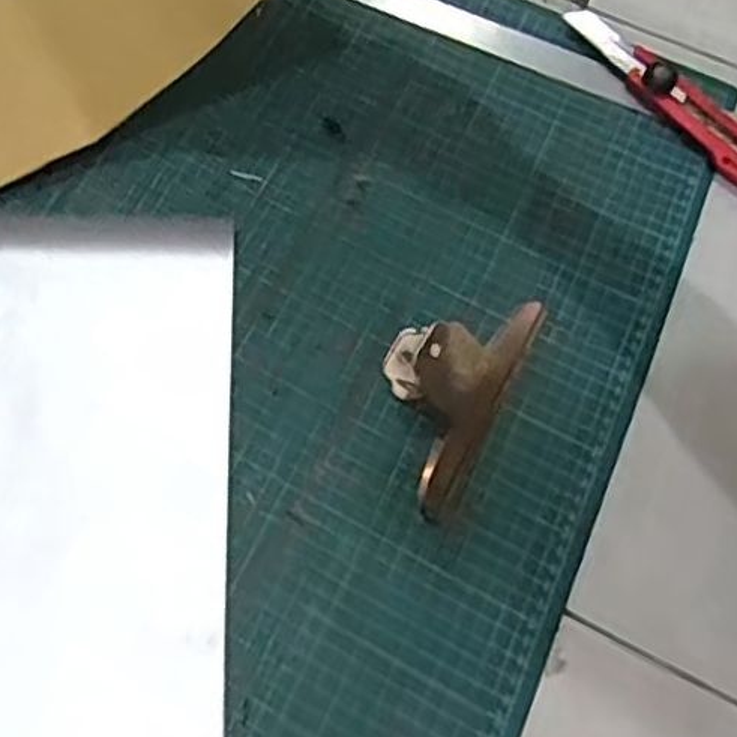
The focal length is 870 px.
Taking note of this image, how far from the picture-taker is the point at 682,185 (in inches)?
23.12

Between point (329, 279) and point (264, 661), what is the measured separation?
21.1 centimetres

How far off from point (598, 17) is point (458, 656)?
0.430 meters

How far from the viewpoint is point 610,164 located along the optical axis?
23.13 inches

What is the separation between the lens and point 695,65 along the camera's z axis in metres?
0.623

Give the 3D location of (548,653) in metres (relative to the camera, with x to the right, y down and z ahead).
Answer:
(0.091, 0.141, 0.502)

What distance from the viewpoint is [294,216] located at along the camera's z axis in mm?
546

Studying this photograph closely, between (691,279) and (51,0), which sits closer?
(51,0)

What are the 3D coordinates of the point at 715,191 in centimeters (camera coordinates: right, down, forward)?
(22.9, -12.2, 59.1)

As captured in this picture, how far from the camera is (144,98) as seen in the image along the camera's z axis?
1.632 feet

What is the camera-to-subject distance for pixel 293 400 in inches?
20.28

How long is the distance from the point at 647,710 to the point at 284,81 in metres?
0.418

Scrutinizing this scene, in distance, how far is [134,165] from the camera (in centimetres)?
53.4

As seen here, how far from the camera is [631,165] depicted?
1.932 ft

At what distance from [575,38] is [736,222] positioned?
0.542 ft

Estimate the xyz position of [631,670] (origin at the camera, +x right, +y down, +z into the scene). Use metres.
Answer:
(0.133, 0.149, 0.507)

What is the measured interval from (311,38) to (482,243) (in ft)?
0.615

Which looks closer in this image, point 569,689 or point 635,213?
point 569,689

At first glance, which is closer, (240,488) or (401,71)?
(240,488)

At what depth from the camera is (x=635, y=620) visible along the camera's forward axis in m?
0.515

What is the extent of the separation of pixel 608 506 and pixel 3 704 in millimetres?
333
